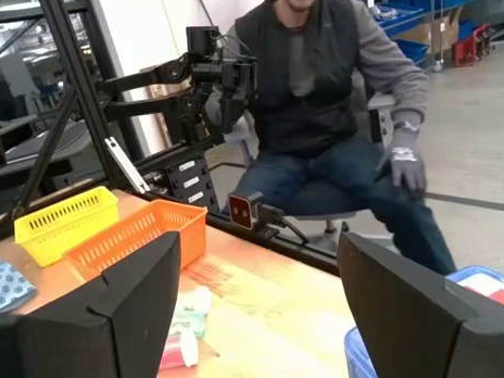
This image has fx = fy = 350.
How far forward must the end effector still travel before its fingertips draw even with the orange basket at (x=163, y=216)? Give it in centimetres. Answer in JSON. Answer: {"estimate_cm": 37.3}
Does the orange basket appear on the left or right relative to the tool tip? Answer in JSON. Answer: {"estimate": "left"}
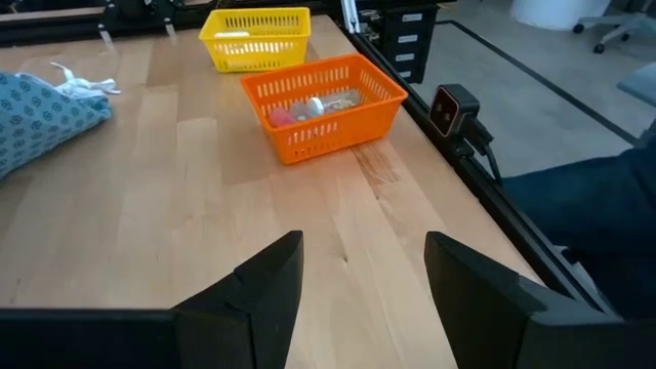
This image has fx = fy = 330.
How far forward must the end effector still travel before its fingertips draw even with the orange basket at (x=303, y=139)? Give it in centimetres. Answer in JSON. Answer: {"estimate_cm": 24.5}
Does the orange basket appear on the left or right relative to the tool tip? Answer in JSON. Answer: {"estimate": "left"}
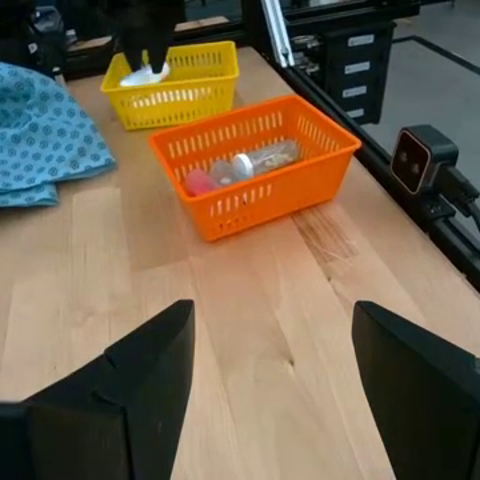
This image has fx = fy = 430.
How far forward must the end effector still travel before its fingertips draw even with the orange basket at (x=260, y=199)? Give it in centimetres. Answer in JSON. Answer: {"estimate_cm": 25.0}
